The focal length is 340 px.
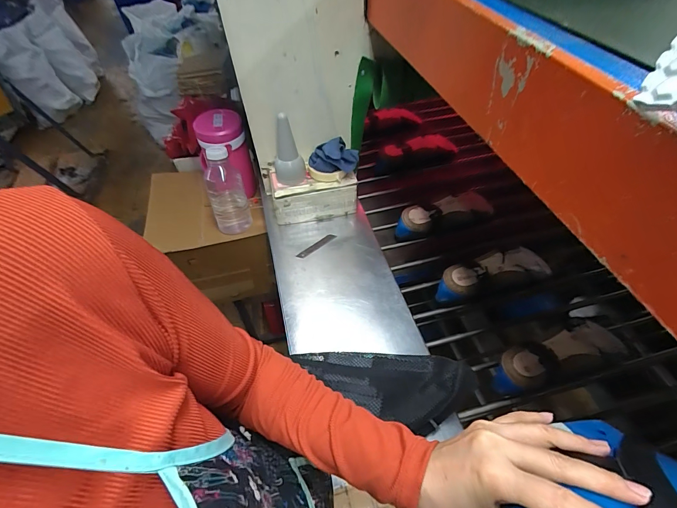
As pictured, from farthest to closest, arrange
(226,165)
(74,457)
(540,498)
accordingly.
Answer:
(226,165) > (540,498) > (74,457)

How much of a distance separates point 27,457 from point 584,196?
1.156 feet

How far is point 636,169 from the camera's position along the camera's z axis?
215 mm

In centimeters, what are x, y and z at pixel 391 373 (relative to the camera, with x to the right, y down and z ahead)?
(7.8, 17.6, 49.6)

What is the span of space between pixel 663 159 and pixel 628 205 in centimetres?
3.6

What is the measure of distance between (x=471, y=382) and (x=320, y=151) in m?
0.54

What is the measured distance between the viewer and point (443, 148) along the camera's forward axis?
102.6cm

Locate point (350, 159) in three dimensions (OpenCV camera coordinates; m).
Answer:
(0.027, -0.209, 0.743)

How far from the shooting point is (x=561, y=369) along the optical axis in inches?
22.27

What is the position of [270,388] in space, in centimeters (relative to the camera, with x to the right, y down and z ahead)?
(-6.6, 13.0, 32.6)

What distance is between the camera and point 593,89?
23.0 cm

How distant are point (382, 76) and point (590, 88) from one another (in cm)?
54.2

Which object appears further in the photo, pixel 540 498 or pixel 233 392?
pixel 233 392

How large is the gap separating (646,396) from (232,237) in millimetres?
953

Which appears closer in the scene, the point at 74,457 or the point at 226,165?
the point at 74,457

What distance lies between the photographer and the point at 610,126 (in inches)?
8.84

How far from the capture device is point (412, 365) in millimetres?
500

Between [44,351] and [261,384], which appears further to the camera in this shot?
[261,384]

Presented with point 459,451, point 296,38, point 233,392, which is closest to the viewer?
point 459,451

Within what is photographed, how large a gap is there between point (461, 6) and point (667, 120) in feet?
1.12

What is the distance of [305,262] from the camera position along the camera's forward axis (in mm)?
734

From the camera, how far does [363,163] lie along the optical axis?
3.423ft

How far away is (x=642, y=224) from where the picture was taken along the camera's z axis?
0.721ft
